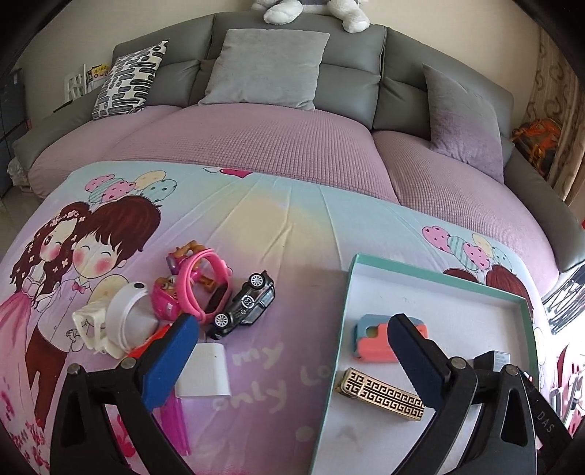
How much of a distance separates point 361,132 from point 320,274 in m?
0.59

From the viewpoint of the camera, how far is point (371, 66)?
2.106 feet

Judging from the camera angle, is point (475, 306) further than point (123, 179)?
No

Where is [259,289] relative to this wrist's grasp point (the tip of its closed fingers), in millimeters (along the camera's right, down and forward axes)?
(-26, -4, 47)

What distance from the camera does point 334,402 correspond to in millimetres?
146

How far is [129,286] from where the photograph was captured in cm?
15.2

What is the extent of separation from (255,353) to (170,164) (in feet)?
1.16

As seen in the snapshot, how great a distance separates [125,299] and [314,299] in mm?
167

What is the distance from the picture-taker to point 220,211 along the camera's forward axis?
0.872ft

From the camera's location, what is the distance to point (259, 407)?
142mm

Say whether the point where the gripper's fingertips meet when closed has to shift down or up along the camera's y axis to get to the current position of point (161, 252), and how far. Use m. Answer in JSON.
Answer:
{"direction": "up", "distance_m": 0.034}

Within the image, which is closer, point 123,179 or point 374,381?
point 374,381

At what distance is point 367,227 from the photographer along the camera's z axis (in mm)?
278

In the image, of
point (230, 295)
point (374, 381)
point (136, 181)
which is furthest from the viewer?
point (136, 181)

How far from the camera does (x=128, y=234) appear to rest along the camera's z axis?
0.23 m

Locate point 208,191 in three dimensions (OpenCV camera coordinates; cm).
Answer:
(-11.6, -8.5, 29.2)

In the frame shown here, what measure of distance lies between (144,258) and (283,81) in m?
0.68

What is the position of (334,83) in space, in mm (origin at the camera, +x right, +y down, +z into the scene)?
(159, -625, 652)

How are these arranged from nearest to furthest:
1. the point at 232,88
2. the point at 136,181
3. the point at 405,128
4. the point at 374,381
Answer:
1. the point at 374,381
2. the point at 136,181
3. the point at 232,88
4. the point at 405,128

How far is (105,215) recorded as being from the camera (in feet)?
0.78

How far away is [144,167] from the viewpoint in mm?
332

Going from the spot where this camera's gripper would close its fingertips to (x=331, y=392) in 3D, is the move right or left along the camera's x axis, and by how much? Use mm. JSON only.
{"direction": "right", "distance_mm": 28}

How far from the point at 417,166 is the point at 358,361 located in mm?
504

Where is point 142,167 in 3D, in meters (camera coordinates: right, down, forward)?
(-0.280, -0.157, 0.333)

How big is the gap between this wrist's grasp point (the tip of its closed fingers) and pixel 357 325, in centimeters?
7.3

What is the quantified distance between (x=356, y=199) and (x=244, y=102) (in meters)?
0.56

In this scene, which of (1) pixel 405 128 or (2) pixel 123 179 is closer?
(2) pixel 123 179
